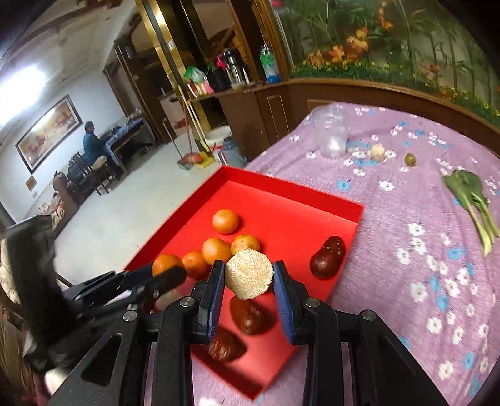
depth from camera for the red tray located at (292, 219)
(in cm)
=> 25.1 centimeters
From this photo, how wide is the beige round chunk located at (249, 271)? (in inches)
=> 1.2 inches
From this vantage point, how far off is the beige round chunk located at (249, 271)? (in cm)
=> 11.3 centimeters
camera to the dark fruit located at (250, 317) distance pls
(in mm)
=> 157 millimeters
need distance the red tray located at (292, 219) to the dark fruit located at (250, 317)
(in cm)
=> 14.1 centimeters
